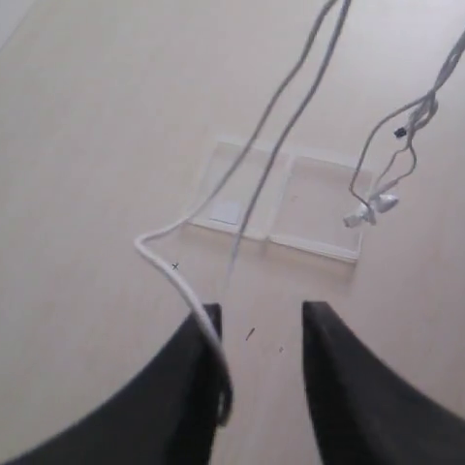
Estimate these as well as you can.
Q: how much do we shift the wrist sideways to center the fingers on the small white sticker seen at (227, 210)
No need to be exact.
A: Left: 3 cm.
Q: Compute the distance along the gripper's forward axis from the finger tips to the small white sticker seen at (227, 210). No need to be exact.
A: Roughly 38 cm.
